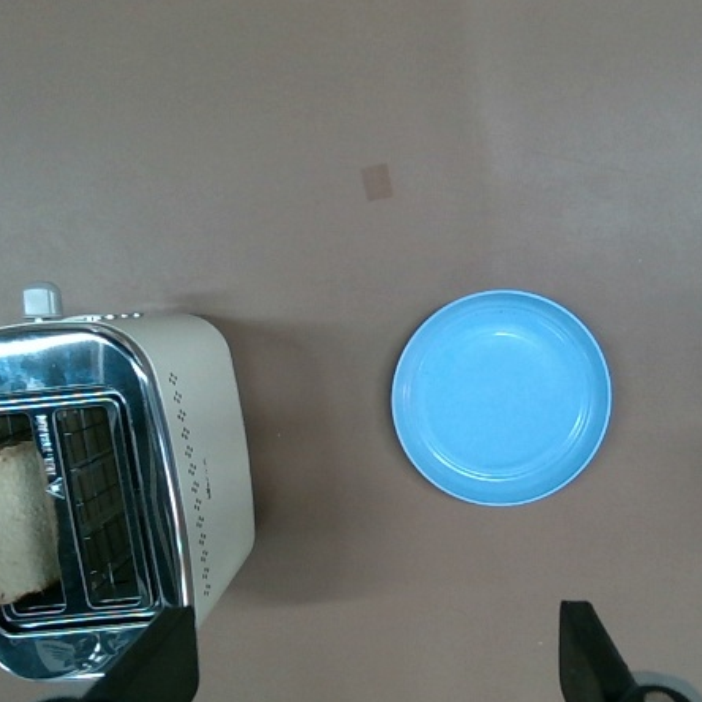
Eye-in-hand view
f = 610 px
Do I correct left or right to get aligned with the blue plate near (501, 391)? I'm going with right.
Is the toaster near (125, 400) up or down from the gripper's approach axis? Move the gripper up.
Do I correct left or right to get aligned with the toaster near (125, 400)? I'm going with left.
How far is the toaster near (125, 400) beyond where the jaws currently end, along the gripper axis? 23.4 cm ahead.
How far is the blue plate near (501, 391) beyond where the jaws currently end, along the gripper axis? 41.1 cm ahead.
